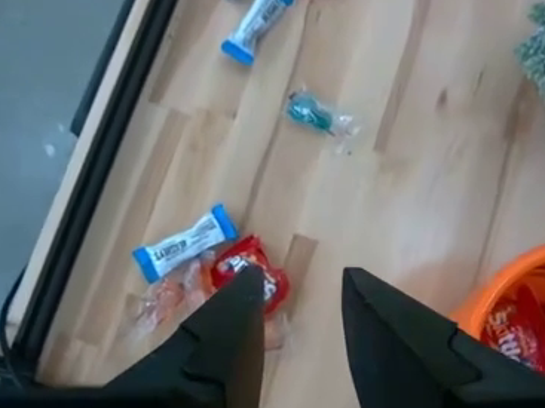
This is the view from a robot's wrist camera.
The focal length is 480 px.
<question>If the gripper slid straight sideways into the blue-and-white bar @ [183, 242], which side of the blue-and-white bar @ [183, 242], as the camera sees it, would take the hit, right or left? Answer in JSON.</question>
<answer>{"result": "right"}</answer>
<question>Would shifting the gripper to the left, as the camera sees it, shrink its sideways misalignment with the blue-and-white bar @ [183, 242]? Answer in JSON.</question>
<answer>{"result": "yes"}</answer>
